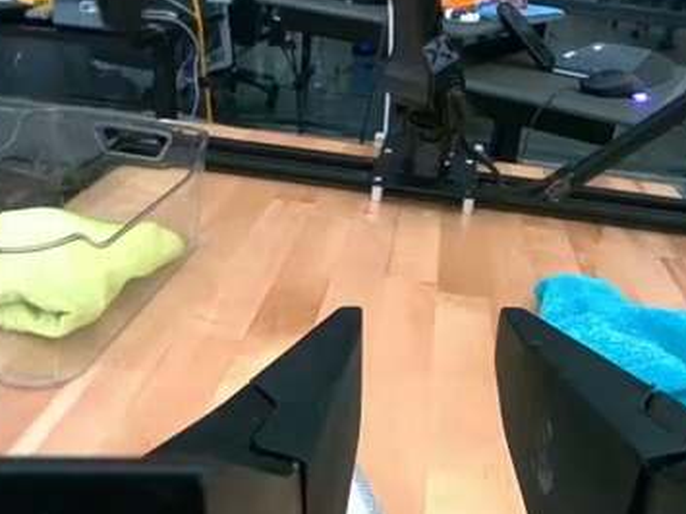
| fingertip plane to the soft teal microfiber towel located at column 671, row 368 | 249 mm |
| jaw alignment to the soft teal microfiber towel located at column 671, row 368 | 176 mm to the right, 163 mm down |
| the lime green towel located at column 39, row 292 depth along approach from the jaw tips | 246 mm |
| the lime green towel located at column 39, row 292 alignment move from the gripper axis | 218 mm to the left, 109 mm down |
